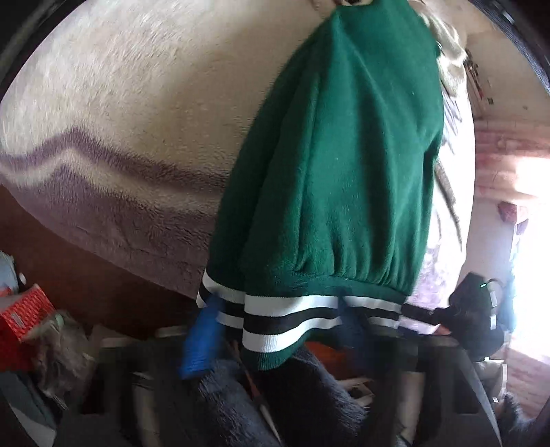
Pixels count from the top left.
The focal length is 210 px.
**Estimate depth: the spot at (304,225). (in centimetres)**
Roughly 13.5 cm.

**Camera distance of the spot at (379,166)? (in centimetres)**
Its depth is about 15.8 cm.

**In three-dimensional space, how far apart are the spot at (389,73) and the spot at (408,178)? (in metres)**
~0.124 m

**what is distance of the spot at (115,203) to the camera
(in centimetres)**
About 23.7 cm.

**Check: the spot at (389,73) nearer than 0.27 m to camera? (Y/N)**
Y

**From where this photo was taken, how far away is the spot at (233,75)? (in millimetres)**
Approximately 238 mm.

